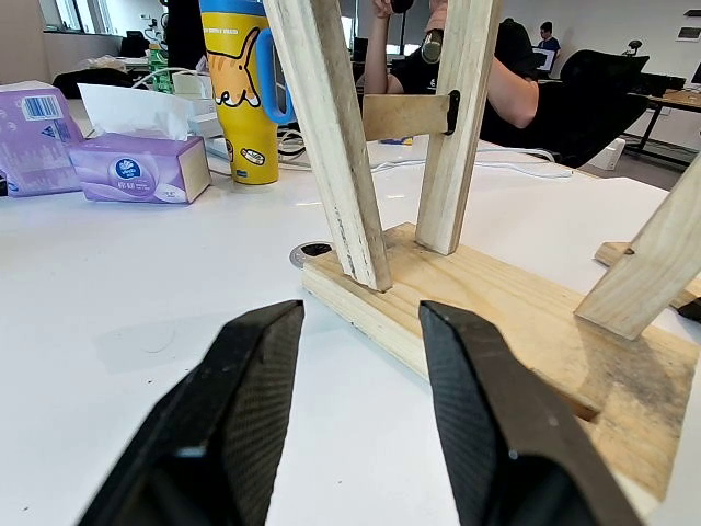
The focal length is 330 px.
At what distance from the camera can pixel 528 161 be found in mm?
690

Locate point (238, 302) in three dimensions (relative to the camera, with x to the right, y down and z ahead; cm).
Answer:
(-9.2, 1.2, 25.4)

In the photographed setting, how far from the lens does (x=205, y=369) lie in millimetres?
62

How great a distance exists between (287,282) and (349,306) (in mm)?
74

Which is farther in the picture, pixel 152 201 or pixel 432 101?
pixel 152 201

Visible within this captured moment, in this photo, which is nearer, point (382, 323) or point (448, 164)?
point (382, 323)

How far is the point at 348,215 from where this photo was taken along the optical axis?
20.1 cm

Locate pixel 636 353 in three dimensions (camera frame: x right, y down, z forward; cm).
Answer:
(16.6, 3.9, 19.7)

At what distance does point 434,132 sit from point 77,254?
1.068 ft

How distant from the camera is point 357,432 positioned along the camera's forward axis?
17.0 centimetres

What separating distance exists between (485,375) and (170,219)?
0.40m

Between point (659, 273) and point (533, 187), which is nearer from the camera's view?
point (659, 273)

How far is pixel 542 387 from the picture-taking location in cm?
6.1

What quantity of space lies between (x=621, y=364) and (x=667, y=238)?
72 mm

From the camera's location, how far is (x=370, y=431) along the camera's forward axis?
0.17 meters

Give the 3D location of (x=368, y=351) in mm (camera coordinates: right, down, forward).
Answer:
(7, 43, 219)

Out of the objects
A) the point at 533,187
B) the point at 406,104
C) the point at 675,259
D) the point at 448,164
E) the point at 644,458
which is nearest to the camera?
the point at 644,458

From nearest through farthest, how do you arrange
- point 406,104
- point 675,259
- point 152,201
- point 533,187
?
point 675,259 → point 406,104 → point 152,201 → point 533,187

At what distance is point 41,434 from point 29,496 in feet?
0.11

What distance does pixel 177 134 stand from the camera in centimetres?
41.1

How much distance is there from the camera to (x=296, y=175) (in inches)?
21.05

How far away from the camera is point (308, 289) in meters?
0.27

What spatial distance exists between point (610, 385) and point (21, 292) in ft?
1.31
